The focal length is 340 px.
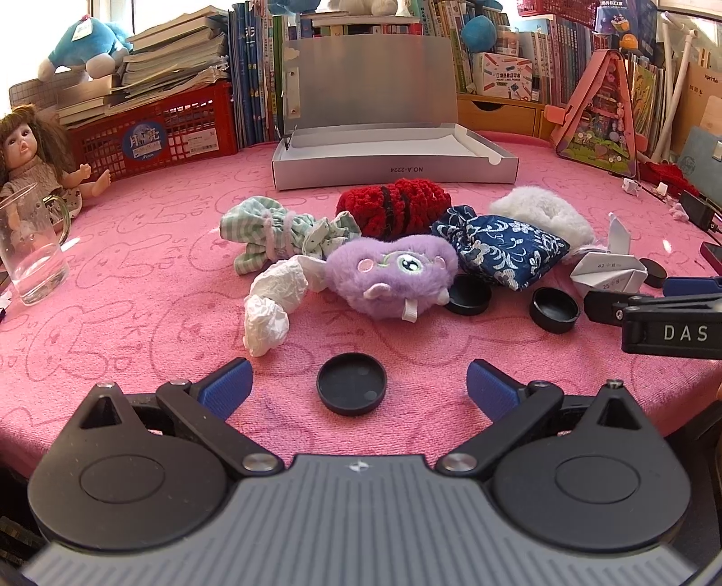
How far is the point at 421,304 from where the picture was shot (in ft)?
0.57

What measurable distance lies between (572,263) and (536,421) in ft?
0.68

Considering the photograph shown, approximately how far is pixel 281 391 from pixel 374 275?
76 mm

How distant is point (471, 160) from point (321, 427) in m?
0.34

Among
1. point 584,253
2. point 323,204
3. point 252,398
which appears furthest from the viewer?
point 323,204

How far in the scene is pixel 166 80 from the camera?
1.418ft

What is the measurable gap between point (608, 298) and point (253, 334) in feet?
0.63

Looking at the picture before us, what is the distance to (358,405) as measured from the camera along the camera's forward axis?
0.479 ft

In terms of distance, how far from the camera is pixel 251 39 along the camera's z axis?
453 mm

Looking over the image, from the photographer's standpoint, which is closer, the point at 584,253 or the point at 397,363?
the point at 397,363

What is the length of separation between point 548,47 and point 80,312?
880mm

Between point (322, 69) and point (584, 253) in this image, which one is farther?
point (322, 69)

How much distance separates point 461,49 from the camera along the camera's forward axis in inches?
22.06

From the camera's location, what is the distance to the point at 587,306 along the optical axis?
0.547 ft

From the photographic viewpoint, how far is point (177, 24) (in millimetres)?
388

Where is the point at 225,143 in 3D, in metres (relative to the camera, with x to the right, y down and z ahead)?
(-0.246, -0.256, 0.541)

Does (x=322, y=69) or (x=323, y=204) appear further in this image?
(x=322, y=69)

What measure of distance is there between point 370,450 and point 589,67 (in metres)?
0.74

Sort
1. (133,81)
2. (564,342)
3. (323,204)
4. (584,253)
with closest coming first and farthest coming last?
(564,342)
(584,253)
(323,204)
(133,81)

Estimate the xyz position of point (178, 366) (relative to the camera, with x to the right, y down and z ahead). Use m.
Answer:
(-0.102, 0.047, 0.166)

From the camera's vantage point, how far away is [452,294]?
0.20 metres

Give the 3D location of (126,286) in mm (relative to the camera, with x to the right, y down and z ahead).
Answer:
(-191, 3, 227)

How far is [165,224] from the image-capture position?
1.039 feet
